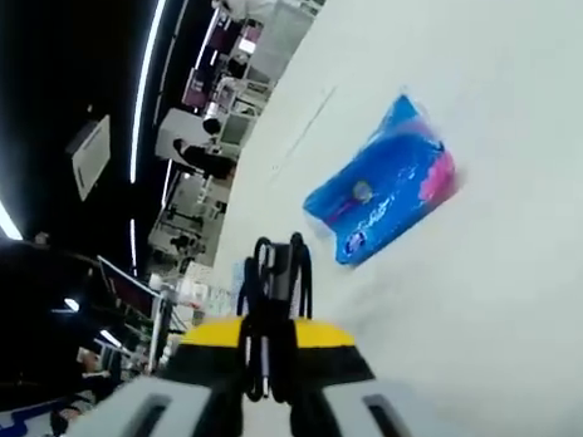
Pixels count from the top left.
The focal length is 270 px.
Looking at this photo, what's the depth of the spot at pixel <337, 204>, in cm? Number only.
22.8

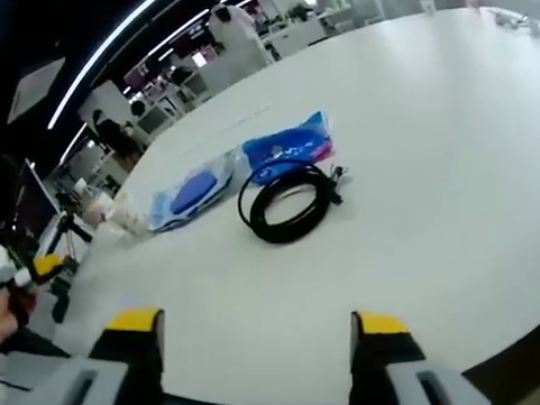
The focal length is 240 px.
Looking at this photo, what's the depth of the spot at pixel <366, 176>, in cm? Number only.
24.8

